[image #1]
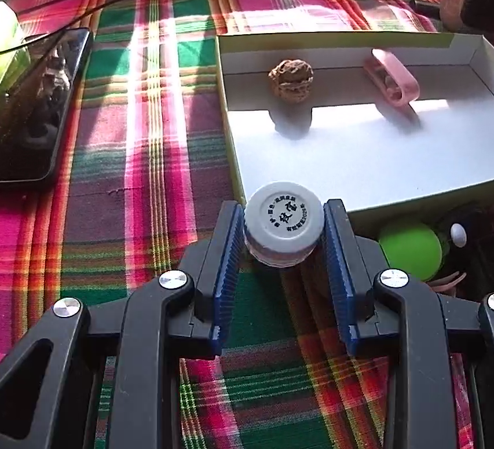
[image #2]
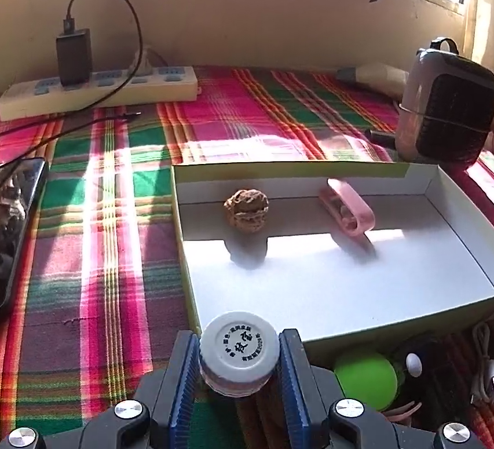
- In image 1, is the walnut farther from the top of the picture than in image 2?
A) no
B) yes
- A
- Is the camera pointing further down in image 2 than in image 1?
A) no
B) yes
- A
